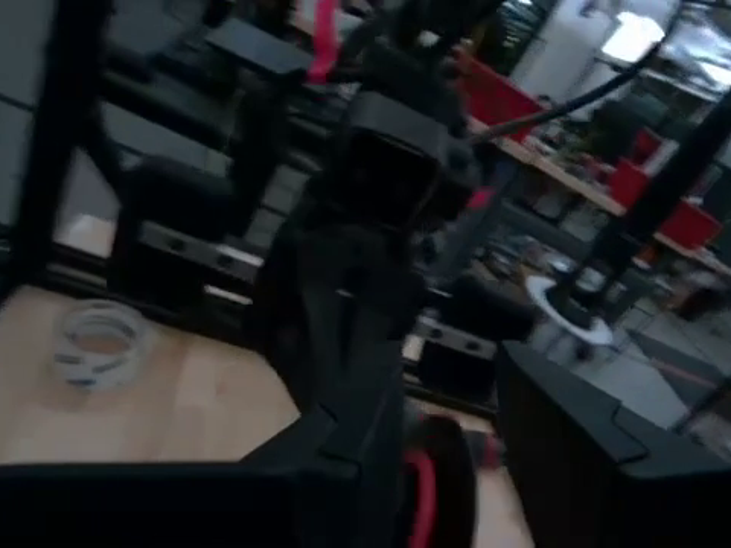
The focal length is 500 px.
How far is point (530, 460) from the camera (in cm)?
8.3
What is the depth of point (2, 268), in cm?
57.2
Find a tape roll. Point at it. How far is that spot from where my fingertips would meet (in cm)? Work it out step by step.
Where the fingertips would meet: pixel (451, 361), depth ≈ 10.9 cm
Tape roll: pixel (102, 329), depth ≈ 57.6 cm
Forward = object depth - fingertip depth = 57.6 - 10.9 = 46.7 cm
Right of the fingertips ≈ -36.3 cm
Down from the fingertips ≈ 4.4 cm
Distance = √(forward² + right² + down²) = √(46.7² + (-36.3)² + 4.4²) = 59.3 cm
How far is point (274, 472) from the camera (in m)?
0.035
